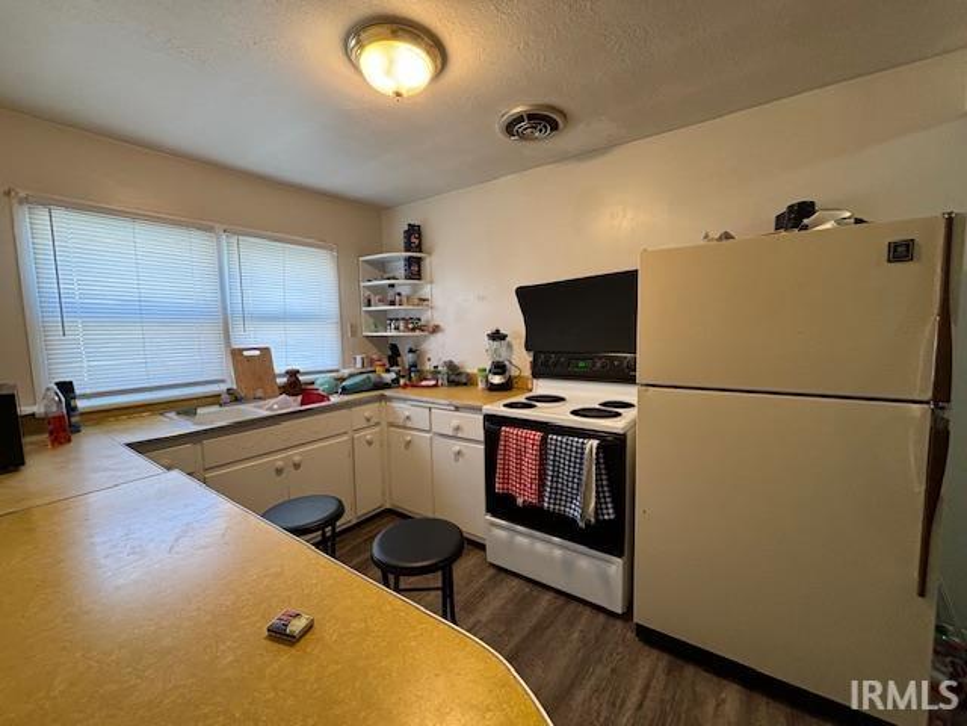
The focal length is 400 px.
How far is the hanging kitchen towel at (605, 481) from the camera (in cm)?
170.2
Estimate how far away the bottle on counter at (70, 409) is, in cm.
187.1
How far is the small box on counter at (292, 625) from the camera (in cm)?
64.9
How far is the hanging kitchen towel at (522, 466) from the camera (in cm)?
189.6
